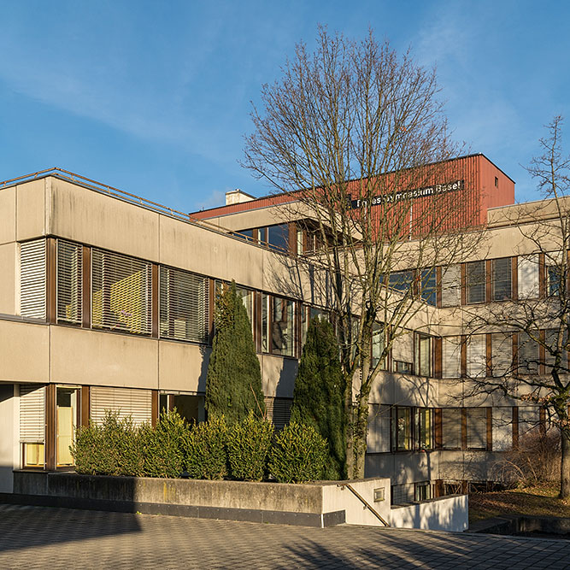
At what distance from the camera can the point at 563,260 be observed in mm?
27547

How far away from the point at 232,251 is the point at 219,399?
5.51 metres

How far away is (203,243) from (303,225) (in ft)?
28.9

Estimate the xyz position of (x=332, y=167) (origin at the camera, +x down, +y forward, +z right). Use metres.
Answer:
(-3.34, 21.89, 1.34)

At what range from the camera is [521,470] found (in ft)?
102

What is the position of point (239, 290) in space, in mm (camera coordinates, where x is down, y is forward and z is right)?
(165, 24703, -1458)

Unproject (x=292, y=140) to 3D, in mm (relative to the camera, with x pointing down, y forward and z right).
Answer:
(-4168, 22141, 222)

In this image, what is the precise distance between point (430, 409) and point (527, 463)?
679 cm

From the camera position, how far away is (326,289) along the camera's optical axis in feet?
95.5

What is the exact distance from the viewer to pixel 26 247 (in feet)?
61.1

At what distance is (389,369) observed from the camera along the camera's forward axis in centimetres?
3312

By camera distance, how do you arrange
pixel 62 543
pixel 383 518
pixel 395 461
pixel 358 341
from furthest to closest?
pixel 395 461 > pixel 358 341 > pixel 383 518 > pixel 62 543

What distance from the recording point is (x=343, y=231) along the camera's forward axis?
2119cm

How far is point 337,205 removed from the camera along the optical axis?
71.5ft

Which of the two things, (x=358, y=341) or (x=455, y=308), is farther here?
(x=455, y=308)

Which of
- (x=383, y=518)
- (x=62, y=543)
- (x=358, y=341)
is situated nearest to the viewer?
(x=62, y=543)

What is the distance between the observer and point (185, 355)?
22109mm

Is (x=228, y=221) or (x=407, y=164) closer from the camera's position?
(x=407, y=164)

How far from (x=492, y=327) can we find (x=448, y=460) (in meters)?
6.74

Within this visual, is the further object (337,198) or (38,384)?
(337,198)

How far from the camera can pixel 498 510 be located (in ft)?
78.4

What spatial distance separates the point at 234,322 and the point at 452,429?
19515 mm

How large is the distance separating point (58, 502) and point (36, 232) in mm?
6304
